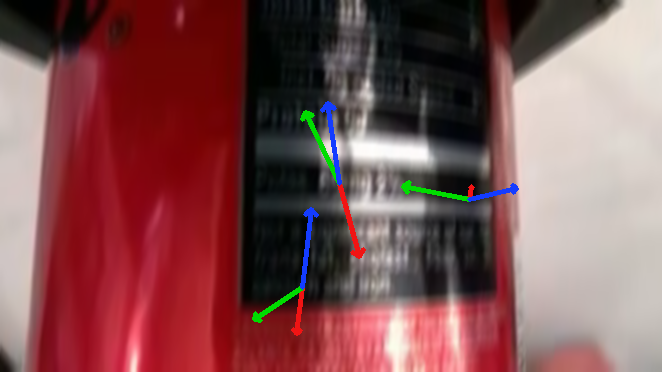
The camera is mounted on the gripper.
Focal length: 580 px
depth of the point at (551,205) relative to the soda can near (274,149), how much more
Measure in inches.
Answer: 13.3
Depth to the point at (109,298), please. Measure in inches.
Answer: 2.6
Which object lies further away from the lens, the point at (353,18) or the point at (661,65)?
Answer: point at (661,65)
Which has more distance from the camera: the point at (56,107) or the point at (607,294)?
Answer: point at (607,294)
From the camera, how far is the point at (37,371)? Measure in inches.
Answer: 2.9
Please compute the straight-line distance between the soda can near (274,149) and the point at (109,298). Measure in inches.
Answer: 1.0
